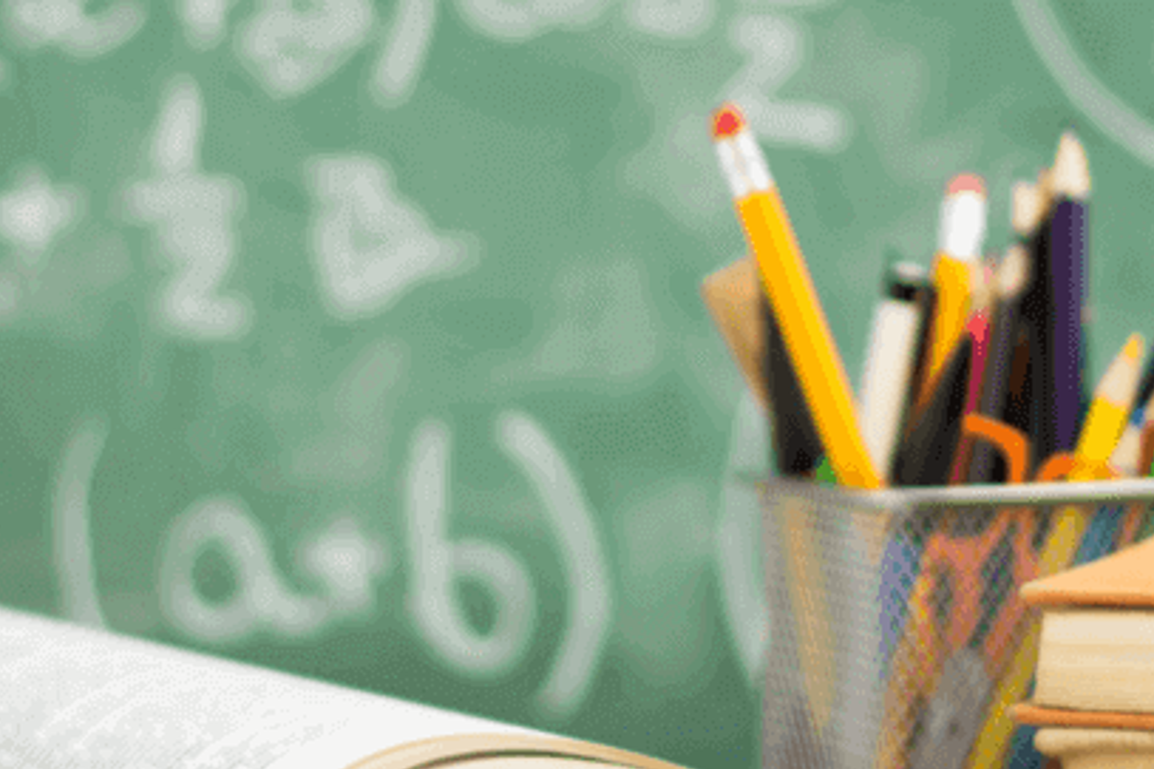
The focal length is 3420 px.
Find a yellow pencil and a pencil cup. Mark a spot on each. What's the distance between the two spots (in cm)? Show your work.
Yellow pencil: pixel (795, 302), depth ~ 78.0 cm
Pencil cup: pixel (917, 639), depth ~ 77.9 cm
Difference in the image plane ~ 8.2 cm
Depth difference = 78.0 - 77.9 = 0.1 cm
Straight-line distance = sqrt(difference in the image plane**2 + depth difference**2) = sqrt(8.2**2 + 0.1**2) = 8.2 cm
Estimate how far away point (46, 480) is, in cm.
105.0
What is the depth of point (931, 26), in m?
1.044
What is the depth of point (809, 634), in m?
0.813
